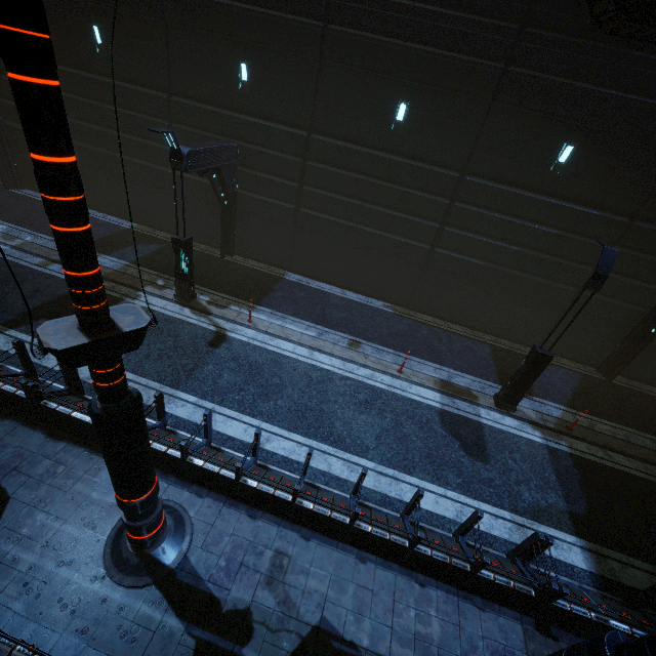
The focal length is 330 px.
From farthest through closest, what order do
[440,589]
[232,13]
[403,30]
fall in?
[232,13] → [403,30] → [440,589]

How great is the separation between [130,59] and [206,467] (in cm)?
1580

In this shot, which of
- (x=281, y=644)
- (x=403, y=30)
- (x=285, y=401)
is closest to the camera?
(x=281, y=644)

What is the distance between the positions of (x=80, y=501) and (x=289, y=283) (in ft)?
35.0

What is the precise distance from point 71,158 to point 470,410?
1131cm

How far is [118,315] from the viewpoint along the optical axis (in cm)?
345

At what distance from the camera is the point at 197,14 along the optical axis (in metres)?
11.5

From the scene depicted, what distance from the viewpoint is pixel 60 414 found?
7105 mm

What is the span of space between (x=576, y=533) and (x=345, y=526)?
602 centimetres

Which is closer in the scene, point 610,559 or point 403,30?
point 610,559

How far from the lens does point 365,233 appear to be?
45.8 ft

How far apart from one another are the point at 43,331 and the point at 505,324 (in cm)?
1574

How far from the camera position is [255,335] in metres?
11.6

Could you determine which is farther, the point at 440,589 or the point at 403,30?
the point at 403,30

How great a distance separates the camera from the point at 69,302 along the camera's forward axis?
35.9 feet

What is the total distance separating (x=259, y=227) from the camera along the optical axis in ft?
50.2

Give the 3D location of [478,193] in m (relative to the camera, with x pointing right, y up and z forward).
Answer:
(5.54, 4.98, 12.11)

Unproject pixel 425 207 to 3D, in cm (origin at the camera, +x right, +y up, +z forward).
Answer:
(383, 471, 1282)

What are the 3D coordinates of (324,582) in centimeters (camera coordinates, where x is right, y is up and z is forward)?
(-7, -479, 616)

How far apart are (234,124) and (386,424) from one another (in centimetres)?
1269

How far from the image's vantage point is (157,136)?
1410cm

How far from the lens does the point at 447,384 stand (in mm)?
11500

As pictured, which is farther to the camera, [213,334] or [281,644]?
[213,334]
